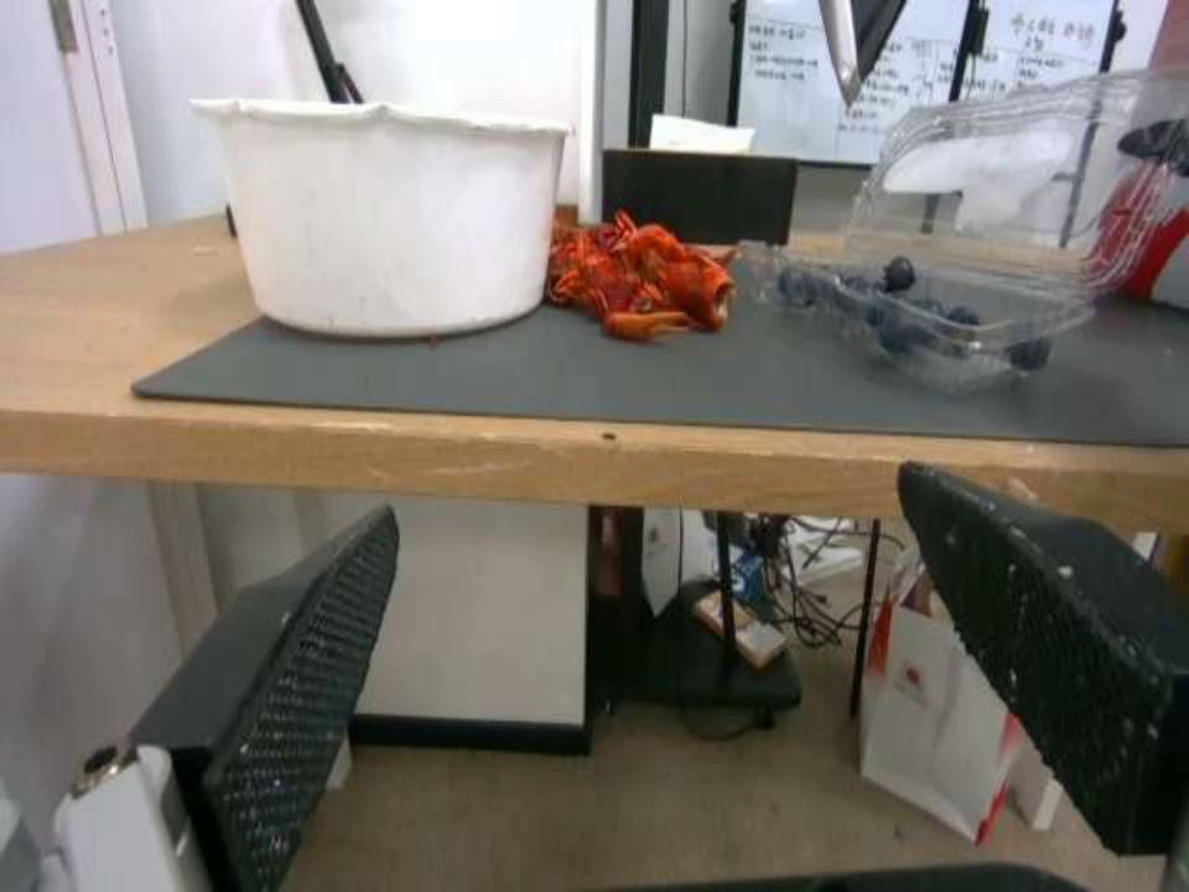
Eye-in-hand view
Work out how far the container at (390,221) is from the camera's viewpoint.
30.8 centimetres.
Give the true size of the container at (390,221) along its longest axis.
17.9 centimetres.
